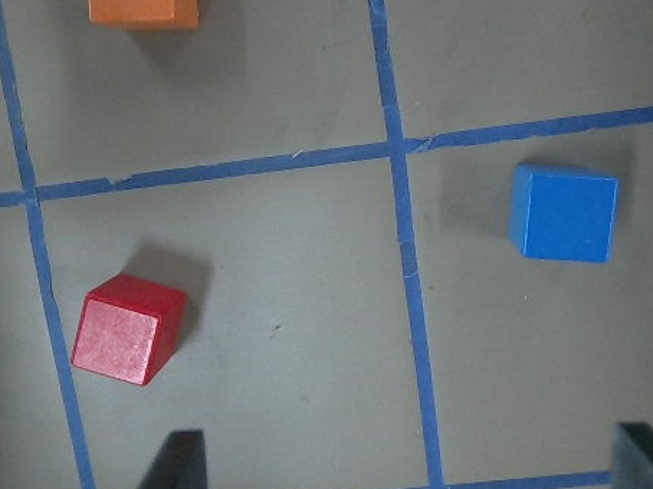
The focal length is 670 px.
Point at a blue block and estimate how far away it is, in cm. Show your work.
Pixel: (561, 220)
Opposite edges: (512, 209), (612, 218)
Apparent size = √((612 - 512)² + (218 - 209)²) = 100 px
Real size ≈ 5.7 cm
Depth = focal length × real size / apparent size = 670 × 5.7 / 100 = 38.2 cm
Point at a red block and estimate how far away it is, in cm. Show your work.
Pixel: (130, 315)
Opposite edges: (115, 377), (142, 279)
Apparent size = √((142 - 115)² + (377 - 279)²) = 102 px
Real size ≈ 6.4 cm
Depth = focal length × real size / apparent size = 670 × 6.4 / 102 = 42.0 cm
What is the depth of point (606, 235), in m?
0.371
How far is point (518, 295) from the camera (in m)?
0.434
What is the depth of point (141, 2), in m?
0.373
